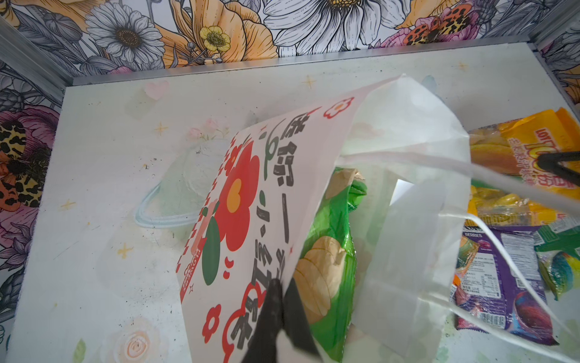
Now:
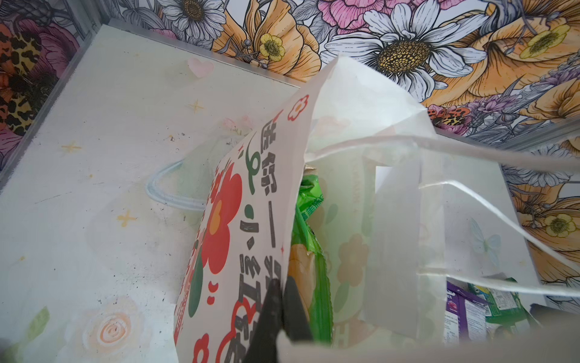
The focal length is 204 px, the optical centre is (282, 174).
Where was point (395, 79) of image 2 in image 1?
[357, 11]
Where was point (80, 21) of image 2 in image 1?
[51, 93]
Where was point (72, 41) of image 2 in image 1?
[50, 113]
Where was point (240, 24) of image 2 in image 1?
[174, 30]
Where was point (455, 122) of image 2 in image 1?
[458, 26]
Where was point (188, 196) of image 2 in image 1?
[172, 214]
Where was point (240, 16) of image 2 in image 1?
[170, 23]
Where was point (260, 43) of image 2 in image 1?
[202, 40]
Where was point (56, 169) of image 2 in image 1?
[61, 226]
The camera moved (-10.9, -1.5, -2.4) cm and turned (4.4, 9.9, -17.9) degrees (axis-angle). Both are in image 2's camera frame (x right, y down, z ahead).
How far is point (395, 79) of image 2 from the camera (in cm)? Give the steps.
Same point in image 1: (357, 11)
Lens distortion: small, but non-square pixels can throw off triangulation
Estimated depth ≈ 50.3 cm
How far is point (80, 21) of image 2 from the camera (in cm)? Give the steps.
Same point in image 1: (51, 93)
Lens distortion: small, but non-square pixels can throw off triangulation
Estimated depth ≈ 39.7 cm
